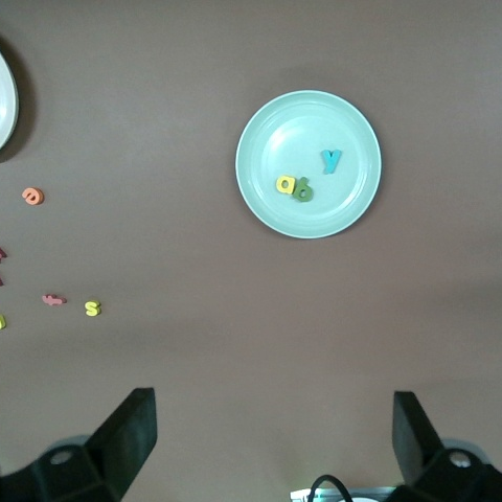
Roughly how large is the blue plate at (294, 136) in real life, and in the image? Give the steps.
Actual size ≈ 19.8 cm
Edge pixels: (309, 90), (309, 237)
Size in the image = 237 − 90 = 147 px
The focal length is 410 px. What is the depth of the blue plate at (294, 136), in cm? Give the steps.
Depth = focal length × actual size ÷ size in the image = 410 × 19.8 ÷ 147 = 55.2 cm
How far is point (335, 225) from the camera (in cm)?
57.6
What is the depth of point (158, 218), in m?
0.611
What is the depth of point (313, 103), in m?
0.540
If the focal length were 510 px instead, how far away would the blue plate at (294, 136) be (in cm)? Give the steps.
Depth = focal length × actual size ÷ size in the image = 510 × 19.8 ÷ 147 = 68.7 cm
